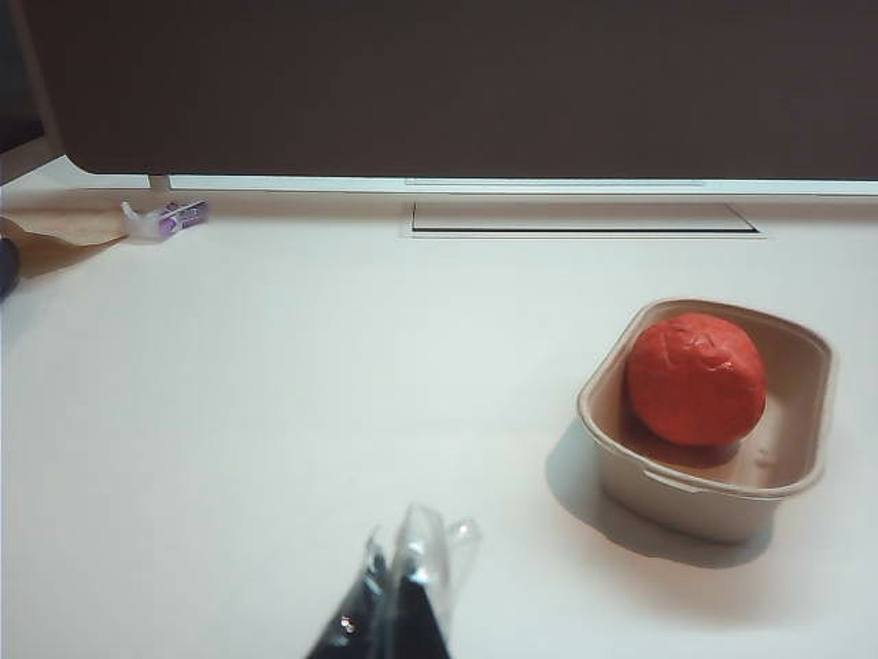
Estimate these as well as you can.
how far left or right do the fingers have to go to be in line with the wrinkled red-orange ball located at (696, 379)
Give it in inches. From here, 5.3 inches right.
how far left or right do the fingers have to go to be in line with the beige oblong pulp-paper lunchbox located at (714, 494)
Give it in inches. From here, 4.7 inches right.
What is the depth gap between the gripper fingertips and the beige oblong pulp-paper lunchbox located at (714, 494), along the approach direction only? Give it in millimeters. Roughly 137 millimeters.
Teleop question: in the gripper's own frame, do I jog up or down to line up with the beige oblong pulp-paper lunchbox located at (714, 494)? It's down in the gripper's frame.
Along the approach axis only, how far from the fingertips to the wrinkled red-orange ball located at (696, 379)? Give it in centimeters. 20.8 centimeters more.
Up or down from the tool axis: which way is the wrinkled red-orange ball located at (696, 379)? It's down.
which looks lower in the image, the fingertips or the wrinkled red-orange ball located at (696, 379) The fingertips are lower in the image.
